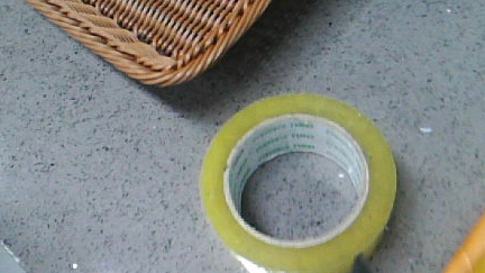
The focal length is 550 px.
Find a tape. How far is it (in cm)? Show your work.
Location: (289, 124)
Opposite edges: (228, 247), (373, 124)
Apparent size = sqrt((373 - 228)^2 + (247 - 124)^2) = 190 px
True size: about 10.9 cm
Distance = focal length * true size / apparent size = 550 * 10.9 / 190 = 31.6 cm
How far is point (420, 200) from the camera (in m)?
0.345
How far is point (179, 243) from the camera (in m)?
0.362
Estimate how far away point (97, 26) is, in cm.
35.6
